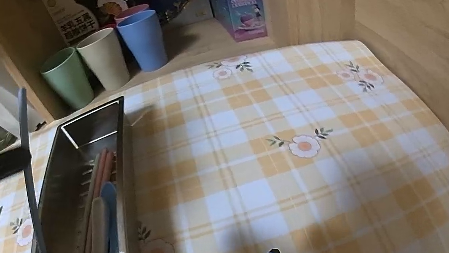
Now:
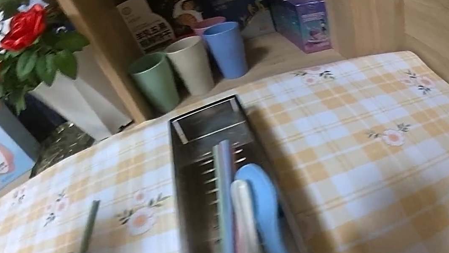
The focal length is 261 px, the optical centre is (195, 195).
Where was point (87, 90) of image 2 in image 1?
[1, 91]
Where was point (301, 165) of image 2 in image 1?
[175, 180]
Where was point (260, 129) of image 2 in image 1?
[143, 135]
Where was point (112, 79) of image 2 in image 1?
[19, 81]
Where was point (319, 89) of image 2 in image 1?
[230, 84]
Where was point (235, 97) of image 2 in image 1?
[122, 99]
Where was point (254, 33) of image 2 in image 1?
[190, 20]
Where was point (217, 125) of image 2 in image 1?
[107, 128]
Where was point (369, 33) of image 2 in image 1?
[306, 19]
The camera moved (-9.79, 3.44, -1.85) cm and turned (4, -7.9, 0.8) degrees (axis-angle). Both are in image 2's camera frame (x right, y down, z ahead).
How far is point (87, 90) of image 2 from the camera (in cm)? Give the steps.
In image 1: (1, 91)
Lens distortion: too large to triangulate
Estimated depth ~ 39.9 cm
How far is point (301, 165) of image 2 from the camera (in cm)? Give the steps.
In image 1: (175, 180)
Lens distortion: too large to triangulate
Estimated depth ~ 26.3 cm
